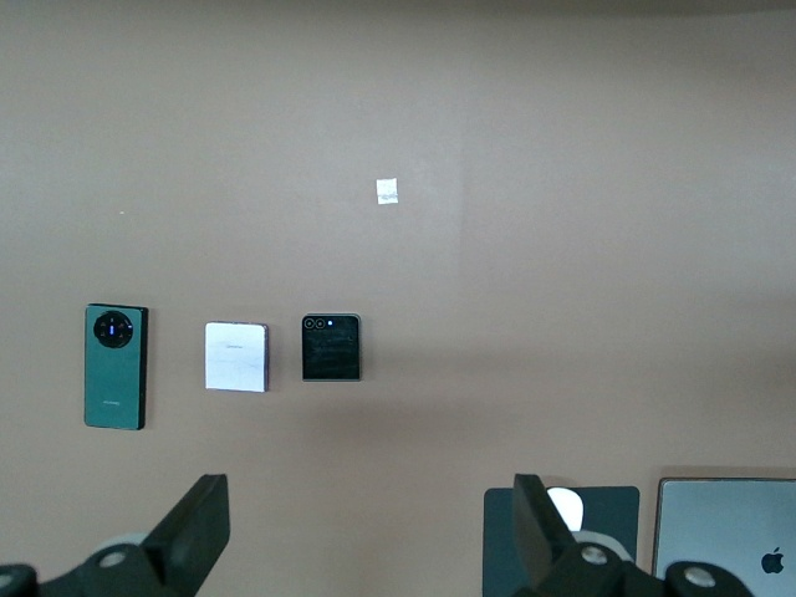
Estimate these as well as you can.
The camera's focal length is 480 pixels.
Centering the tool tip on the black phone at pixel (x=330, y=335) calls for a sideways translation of 8 cm left.
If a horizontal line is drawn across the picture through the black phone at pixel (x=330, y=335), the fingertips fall below it.
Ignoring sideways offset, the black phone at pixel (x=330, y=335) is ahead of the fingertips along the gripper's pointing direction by 44 cm.
